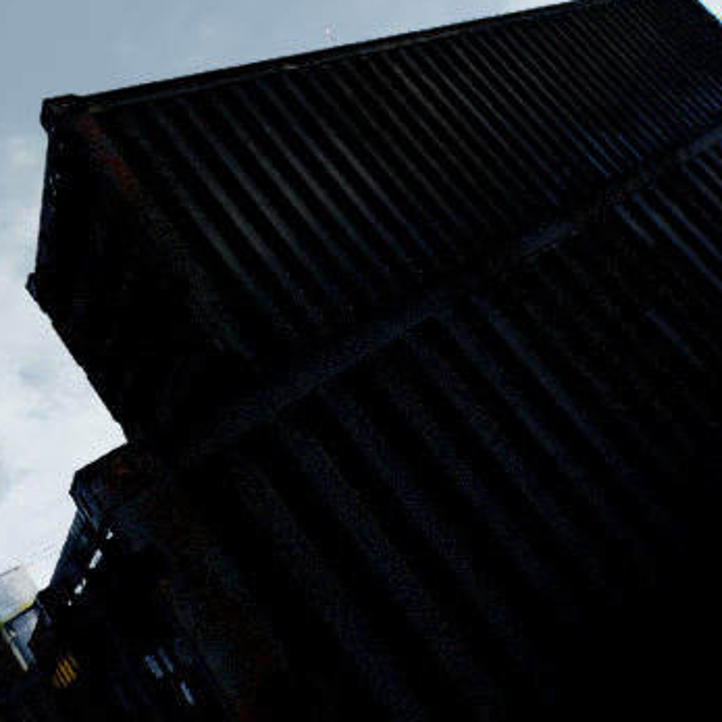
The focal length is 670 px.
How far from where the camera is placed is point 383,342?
10.8 feet

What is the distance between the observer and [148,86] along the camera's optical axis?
5379 mm

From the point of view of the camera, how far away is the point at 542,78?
28.0 feet

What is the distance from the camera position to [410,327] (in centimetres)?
341

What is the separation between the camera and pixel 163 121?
5.29 meters

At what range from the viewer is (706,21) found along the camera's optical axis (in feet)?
40.0

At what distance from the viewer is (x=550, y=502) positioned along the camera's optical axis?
3.30 meters

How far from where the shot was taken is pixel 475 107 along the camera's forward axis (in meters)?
7.52

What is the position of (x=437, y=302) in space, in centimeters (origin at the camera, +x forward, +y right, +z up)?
(358, 39, 32)

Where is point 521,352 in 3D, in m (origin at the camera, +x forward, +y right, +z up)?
(3.71, 0.85, 0.05)

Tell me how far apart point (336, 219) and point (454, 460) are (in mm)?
3076

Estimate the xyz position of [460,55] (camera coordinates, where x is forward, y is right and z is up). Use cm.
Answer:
(790, 114, 364)

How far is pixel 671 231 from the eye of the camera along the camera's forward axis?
505cm

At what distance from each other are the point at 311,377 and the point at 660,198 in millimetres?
3590
